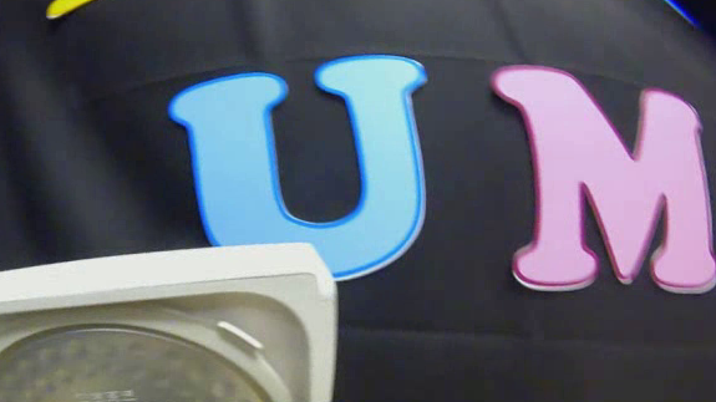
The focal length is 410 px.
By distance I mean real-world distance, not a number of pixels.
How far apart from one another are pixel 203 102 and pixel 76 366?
41.3cm

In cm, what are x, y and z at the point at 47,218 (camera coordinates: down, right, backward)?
(0.5, -46.2, -47.6)

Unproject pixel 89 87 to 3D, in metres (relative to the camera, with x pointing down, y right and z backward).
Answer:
(-0.231, -0.384, -0.504)

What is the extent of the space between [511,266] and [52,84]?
745 millimetres

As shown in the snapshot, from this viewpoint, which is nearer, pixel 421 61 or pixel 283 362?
pixel 283 362

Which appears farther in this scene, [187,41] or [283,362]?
[187,41]

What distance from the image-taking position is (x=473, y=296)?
18.24 inches

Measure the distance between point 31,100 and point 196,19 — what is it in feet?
1.073

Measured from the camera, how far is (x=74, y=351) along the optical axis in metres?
0.146

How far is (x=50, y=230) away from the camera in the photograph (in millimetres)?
476

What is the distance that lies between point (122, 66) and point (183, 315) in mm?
517

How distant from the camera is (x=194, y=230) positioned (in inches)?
18.99

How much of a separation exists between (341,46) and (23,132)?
0.525m

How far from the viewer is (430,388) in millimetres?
455

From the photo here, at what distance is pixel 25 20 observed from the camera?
517 mm

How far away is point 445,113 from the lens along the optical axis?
1.578 ft

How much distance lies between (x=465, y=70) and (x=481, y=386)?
1.452 ft

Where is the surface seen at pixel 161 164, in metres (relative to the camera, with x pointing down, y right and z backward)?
(-0.064, -0.253, -0.486)

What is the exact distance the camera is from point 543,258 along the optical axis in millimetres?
461

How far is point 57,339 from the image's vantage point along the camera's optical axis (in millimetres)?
141
